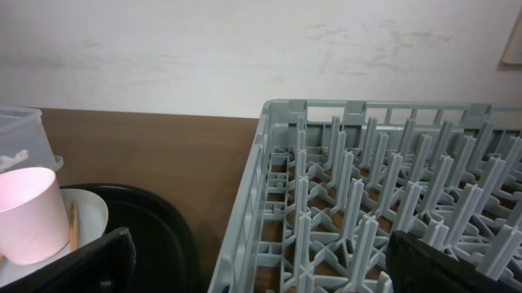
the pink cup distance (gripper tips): 269 millimeters
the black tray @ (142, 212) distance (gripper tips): 311 millimeters
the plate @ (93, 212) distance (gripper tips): 335 millimeters
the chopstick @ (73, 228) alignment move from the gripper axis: left 220 millimeters, then down 147 millimeters
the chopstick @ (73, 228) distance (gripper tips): 314 millimeters
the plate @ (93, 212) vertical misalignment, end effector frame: down 152 millimeters
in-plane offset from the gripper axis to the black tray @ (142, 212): left 159 millimeters, then down 159 millimeters
